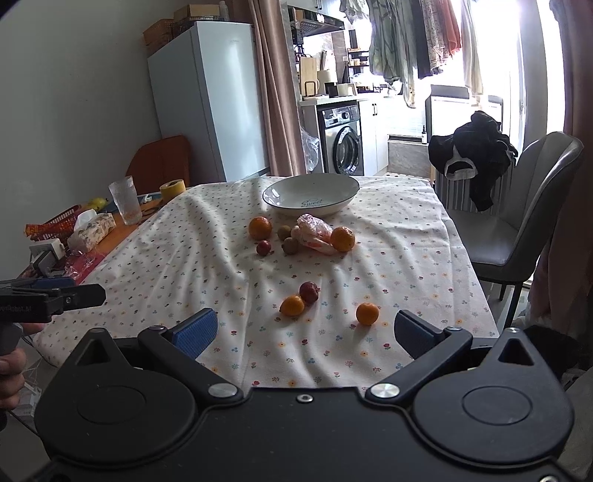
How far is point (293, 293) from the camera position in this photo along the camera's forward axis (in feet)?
1.146

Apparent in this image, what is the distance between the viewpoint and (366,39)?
92.17 inches

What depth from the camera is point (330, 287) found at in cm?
35.3

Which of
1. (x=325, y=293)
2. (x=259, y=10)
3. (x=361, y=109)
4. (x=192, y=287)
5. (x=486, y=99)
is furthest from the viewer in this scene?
(x=361, y=109)

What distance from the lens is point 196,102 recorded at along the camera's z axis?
3.643 ft

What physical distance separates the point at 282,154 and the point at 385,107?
5.580ft

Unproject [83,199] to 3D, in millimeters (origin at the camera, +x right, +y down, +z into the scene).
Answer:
(-1162, -236, 1096)

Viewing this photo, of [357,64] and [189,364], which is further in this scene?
[357,64]

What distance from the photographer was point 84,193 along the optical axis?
109.4 centimetres

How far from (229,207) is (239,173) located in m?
0.764

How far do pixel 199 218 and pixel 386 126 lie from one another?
8.547 feet

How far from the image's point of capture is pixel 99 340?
0.225ft

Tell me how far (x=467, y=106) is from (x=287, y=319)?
2.780 m

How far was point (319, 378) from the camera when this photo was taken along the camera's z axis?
24.0cm

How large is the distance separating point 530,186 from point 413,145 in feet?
6.516

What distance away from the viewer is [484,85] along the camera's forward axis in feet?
4.706

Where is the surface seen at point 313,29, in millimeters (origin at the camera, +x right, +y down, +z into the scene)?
(76, -1837, 1836)

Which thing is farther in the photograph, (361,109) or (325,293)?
(361,109)

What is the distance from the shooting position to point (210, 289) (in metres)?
0.377

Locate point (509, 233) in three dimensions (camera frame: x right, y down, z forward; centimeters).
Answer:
(82.7, -4.2, 88.8)

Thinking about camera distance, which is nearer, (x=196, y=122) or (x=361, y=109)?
(x=196, y=122)

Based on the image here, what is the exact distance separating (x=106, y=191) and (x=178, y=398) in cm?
159.8

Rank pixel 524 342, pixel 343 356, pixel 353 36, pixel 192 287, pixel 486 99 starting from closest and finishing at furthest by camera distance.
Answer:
pixel 524 342, pixel 343 356, pixel 192 287, pixel 486 99, pixel 353 36
